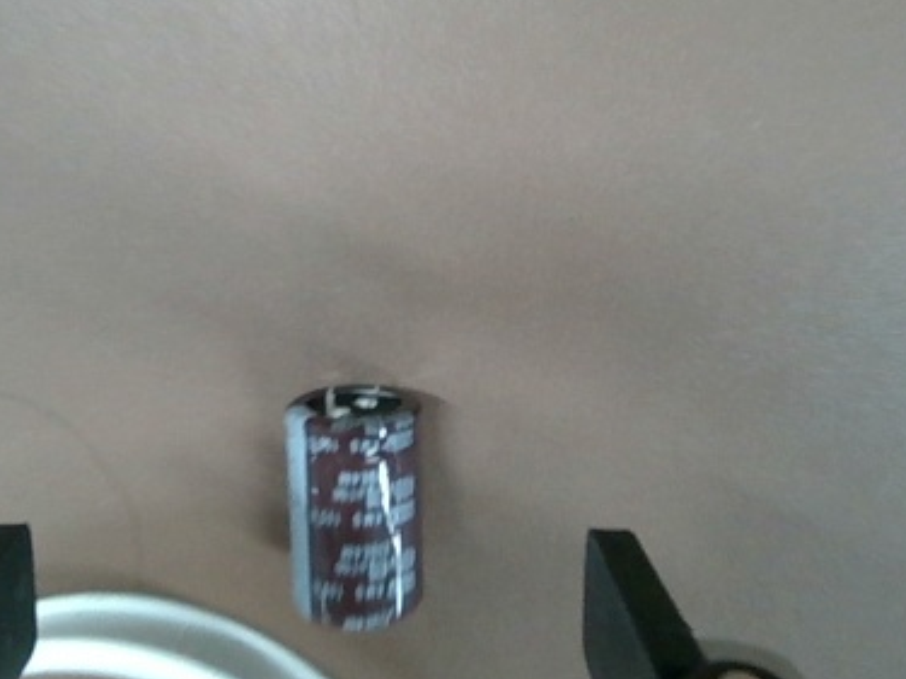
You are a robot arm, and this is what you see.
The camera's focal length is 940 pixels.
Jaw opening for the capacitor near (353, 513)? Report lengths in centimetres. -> 2.8 centimetres.
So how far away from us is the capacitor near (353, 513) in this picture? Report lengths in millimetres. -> 198 millimetres.
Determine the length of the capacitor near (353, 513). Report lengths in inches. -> 2.1 inches.
